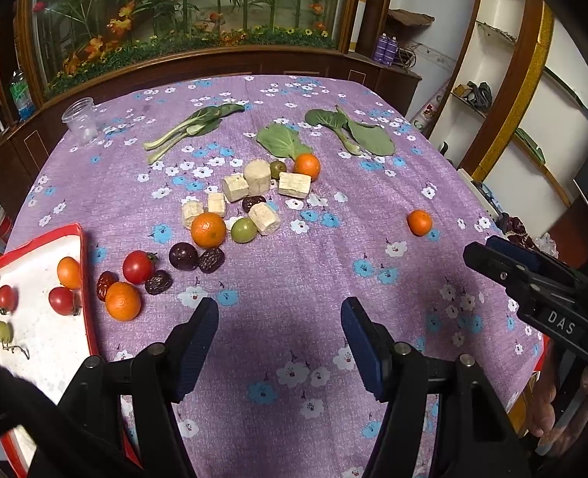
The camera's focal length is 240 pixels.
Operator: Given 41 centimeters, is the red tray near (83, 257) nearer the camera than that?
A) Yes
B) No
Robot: A
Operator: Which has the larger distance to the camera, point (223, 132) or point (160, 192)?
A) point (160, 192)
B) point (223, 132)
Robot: B
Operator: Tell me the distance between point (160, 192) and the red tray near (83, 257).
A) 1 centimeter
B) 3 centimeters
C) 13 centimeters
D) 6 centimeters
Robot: C
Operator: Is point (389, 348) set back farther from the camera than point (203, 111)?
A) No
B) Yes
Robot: A
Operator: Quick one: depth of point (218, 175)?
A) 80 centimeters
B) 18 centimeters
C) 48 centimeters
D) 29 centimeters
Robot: D
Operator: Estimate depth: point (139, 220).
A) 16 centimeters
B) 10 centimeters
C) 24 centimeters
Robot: C
